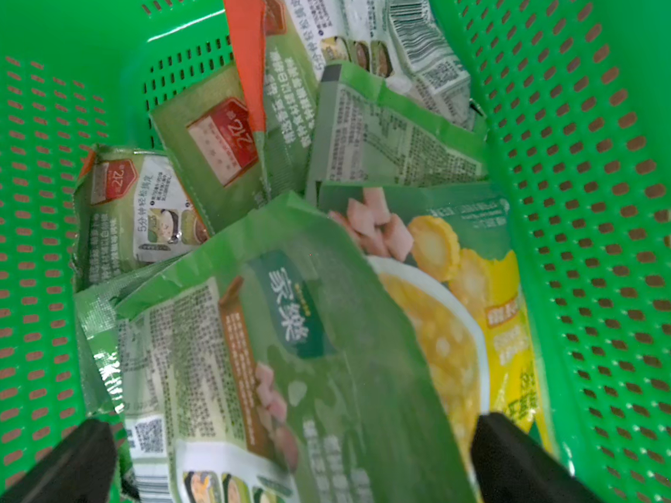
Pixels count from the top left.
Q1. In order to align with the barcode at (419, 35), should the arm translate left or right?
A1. right

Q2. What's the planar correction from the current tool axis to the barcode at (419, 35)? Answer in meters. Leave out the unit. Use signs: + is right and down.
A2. 0.060, -0.070

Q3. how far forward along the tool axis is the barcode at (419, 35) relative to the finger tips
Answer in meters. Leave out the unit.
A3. 0.143

